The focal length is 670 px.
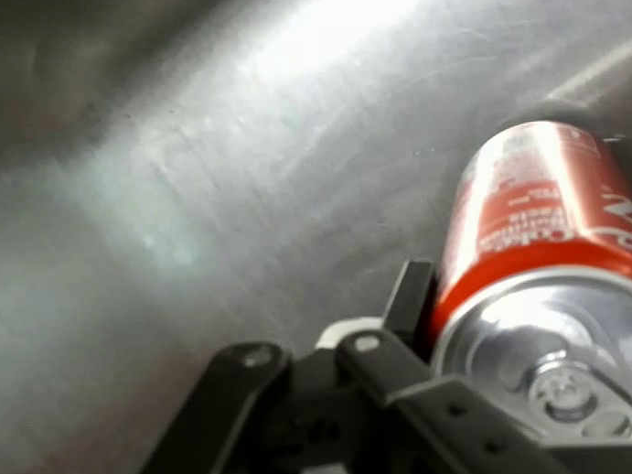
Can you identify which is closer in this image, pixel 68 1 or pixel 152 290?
pixel 68 1

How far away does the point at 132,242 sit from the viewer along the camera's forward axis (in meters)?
0.266

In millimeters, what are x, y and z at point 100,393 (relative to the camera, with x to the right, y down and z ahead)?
(-69, 51, 235)

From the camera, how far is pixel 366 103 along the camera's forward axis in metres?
0.230

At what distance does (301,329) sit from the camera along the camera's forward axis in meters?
0.275

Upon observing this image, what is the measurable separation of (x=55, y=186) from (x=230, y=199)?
59 millimetres

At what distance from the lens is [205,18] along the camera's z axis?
238mm

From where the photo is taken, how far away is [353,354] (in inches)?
4.57

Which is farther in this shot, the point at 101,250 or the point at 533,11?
the point at 101,250

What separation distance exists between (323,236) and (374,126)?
0.161ft

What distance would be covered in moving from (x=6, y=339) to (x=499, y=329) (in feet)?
0.514

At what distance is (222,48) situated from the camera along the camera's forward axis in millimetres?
241

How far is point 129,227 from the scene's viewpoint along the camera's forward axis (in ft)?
0.873

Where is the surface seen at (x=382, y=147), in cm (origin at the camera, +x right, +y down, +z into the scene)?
(2.4, -3.1, 23.4)

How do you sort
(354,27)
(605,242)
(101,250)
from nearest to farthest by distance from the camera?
1. (605,242)
2. (354,27)
3. (101,250)

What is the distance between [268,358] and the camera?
119 mm

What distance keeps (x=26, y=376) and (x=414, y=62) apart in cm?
15.4

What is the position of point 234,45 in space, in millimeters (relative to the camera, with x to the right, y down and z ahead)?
(-28, -67, 239)

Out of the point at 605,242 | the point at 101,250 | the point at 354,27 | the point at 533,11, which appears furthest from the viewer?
the point at 101,250

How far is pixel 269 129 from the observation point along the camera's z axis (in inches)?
9.75

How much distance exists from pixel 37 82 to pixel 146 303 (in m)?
0.086
